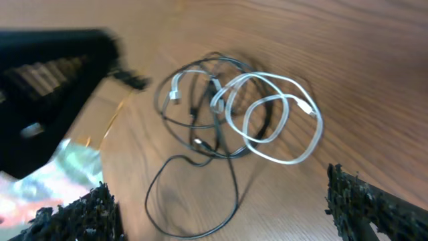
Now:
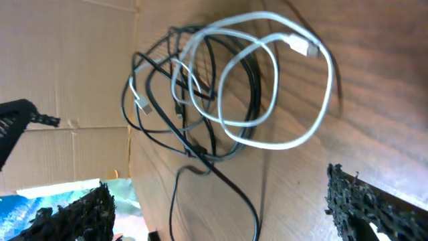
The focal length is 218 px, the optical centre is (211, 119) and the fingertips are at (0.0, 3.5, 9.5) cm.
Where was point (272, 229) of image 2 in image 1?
[245, 213]
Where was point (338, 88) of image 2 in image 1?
[320, 141]
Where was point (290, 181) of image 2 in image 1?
[270, 184]
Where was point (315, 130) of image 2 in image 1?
[301, 160]
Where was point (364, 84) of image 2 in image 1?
[334, 144]
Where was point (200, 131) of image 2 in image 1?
[206, 133]
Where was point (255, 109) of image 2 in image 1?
[261, 132]
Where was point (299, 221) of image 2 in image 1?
[268, 210]
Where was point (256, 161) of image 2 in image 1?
[249, 166]
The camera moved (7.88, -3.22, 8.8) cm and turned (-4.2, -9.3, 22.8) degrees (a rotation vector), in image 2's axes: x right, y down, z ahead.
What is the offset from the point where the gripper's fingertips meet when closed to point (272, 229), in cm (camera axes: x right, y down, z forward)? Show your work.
Same point in image 1: (245, 213)
Lens distortion: small
With the camera's turn undone = (245, 213) rotated by (4.2, 9.3, -22.8) degrees = (312, 171)
Disparity in y = 171 - 229 = -58 px
Pixels from centre = 171 - 119 = 52 px
Depth = (focal length * move down - pixels from centre * move ahead) / disparity = (218 * (-3.22) - 52 * 8.8) / (-58) = (-701.96 - 457.6) / (-58) = -1159.56 / (-58) = 20.0 cm
Right of the camera: about 5.6 cm
Down from the camera: about 10.3 cm
From the fingertips = (right, down, depth) - fingertips = (5.6, 10.3, 20.0) - (0.0, 3.5, 9.5) = (5.6, 6.8, 10.5) cm
Between the fingers? no
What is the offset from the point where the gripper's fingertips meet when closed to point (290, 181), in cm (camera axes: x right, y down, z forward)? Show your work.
Same point in image 1: (270, 184)
Lens distortion: small
With the camera's turn undone = (270, 184) rotated by (4.2, 9.3, -22.8) degrees = (327, 135)
Disparity in y = 135 - 181 = -46 px
Pixels from centre = 135 - 119 = 16 px
Depth = (focal length * move down - pixels from centre * move ahead) / disparity = (218 * (-3.22) - 16 * 8.8) / (-46) = (-701.96 - 140.8) / (-46) = -842.76 / (-46) = 18.3 cm
Right of the camera = (x - centre x) * depth / focal length = (290 - 211) * 18.3 / 218 = 6.6 cm
Down from the camera = (y - centre y) * depth / focal length = (181 - 119) * 18.3 / 218 = 5.2 cm
From the fingertips = (right, down, depth) - fingertips = (6.6, 5.2, 18.3) - (0.0, 3.5, 9.5) = (6.6, 1.7, 8.8) cm
Between the fingers? no
